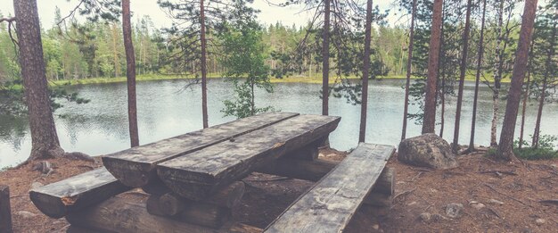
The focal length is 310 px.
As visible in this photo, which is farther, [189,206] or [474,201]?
[474,201]

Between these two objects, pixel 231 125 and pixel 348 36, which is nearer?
pixel 231 125

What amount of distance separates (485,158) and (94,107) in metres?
34.4

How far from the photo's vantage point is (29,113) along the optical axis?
294 inches

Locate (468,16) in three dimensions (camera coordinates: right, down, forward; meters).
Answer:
(8.18, -4.31, 13.39)

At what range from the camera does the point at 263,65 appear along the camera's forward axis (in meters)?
19.0

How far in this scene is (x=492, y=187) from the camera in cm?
579

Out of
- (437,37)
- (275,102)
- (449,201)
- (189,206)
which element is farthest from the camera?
(275,102)

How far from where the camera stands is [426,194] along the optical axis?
5656 mm

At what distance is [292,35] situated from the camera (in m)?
71.6

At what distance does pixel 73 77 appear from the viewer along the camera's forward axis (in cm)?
6556

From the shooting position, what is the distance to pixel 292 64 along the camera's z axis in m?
13.1

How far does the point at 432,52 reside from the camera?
29.3ft

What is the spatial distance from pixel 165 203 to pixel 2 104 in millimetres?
13183

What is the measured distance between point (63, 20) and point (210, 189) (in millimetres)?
9360

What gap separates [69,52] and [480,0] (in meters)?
68.7

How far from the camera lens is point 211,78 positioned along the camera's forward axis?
6600 centimetres

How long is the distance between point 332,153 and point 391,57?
7467cm

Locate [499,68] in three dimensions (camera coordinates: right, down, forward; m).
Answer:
(10.82, -2.36, 15.20)

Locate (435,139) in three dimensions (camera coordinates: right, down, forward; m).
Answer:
(3.74, 0.55, 7.42)

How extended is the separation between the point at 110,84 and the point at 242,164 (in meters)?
63.7

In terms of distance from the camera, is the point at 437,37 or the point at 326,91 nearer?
the point at 437,37

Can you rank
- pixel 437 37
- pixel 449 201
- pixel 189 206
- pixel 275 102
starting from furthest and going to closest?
1. pixel 275 102
2. pixel 437 37
3. pixel 449 201
4. pixel 189 206
